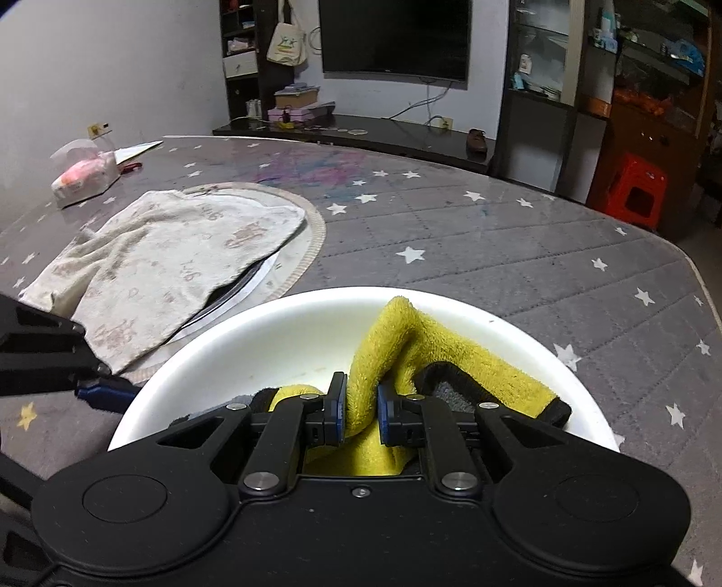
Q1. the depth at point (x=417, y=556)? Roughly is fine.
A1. 0.04 metres

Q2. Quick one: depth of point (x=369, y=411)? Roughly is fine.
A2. 0.12 metres

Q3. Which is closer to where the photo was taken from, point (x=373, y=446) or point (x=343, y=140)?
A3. Point (x=373, y=446)

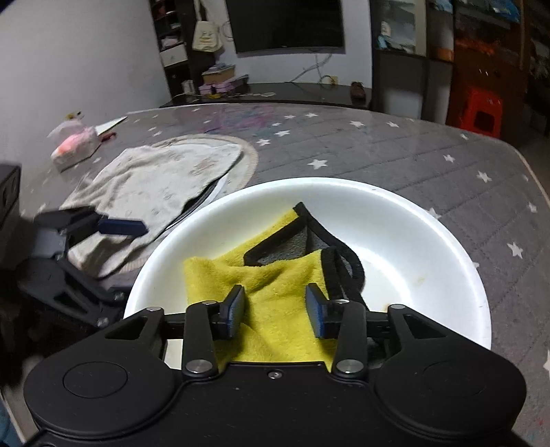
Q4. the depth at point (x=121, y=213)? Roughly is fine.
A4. 0.29 metres

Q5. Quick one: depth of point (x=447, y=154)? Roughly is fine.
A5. 0.30 metres

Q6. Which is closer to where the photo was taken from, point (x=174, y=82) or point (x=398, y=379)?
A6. Point (x=398, y=379)

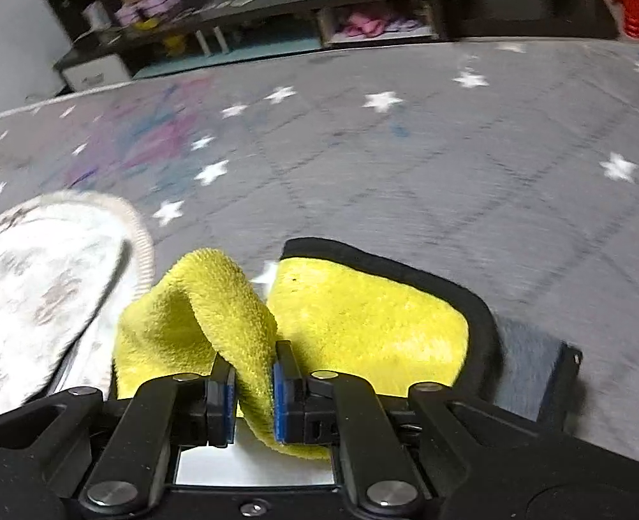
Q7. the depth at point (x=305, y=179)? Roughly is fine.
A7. 0.29 metres

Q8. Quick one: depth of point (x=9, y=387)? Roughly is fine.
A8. 0.24 metres

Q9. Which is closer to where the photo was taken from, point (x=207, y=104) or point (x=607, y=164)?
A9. Point (x=607, y=164)

